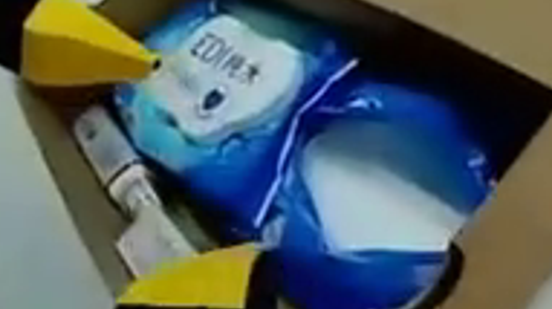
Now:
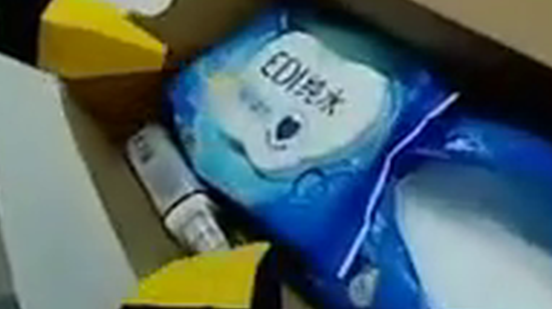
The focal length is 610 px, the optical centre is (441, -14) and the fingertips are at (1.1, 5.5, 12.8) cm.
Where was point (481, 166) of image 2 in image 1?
[376, 120]
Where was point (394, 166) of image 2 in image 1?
[302, 125]
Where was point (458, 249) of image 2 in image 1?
[358, 196]
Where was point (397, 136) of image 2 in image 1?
[304, 98]
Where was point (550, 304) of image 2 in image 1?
[432, 237]
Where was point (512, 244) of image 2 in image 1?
[405, 189]
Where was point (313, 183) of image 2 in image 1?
[235, 146]
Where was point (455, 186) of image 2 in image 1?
[357, 142]
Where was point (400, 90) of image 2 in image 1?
[310, 60]
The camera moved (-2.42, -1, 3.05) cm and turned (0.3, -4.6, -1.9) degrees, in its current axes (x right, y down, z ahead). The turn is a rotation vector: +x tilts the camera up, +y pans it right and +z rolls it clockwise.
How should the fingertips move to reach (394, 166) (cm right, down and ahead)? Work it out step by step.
Same point in image 1: (302, 125)
Lens distortion: too large to triangulate
Estimated depth ≈ 23.2 cm
Right of the camera ≈ -1.8 cm
Down from the camera ≈ 7.1 cm
Offset = (right, down, depth) - fingertips = (-1.8, 7.1, 23.2) - (1.1, 5.5, 12.8) = (-2.9, 1.6, 10.4) cm
Would the fingertips close on that exact spot? no
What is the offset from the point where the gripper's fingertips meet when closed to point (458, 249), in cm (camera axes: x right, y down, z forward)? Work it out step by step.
Same point in image 1: (358, 196)
Lens distortion: too large to triangulate
Estimated depth ≈ 20.3 cm
Right of the camera ≈ 0.6 cm
Down from the camera ≈ 9.4 cm
Offset = (right, down, depth) - fingertips = (0.6, 9.4, 20.3) - (1.1, 5.5, 12.8) = (-0.5, 3.9, 7.5) cm
Would the fingertips close on that exact spot? no
